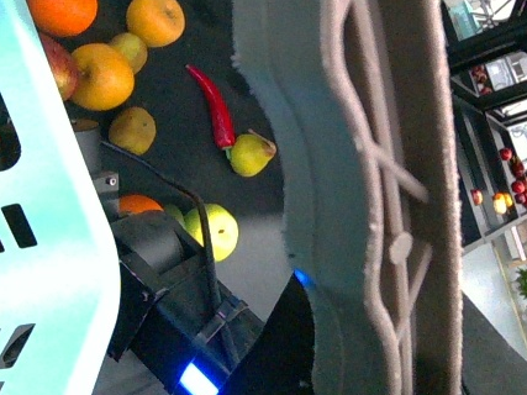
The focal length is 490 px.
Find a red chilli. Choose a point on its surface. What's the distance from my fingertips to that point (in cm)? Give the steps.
Where the fingertips would meet: at (357, 235), depth ≈ 10.2 cm
Red chilli: at (215, 108), depth ≈ 79.9 cm
Ahead = object depth − fingertip depth = 79.9 − 10.2 = 69.7 cm
Right of the fingertips ≈ -16.9 cm
Down from the fingertips ≈ -5.9 cm
Distance = √(ahead² + right² + down²) = √(69.7² + (-16.9)² + (-5.9)²) = 72.0 cm
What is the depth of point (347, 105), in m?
0.062
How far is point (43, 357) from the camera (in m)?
0.203
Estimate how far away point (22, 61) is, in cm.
19.7
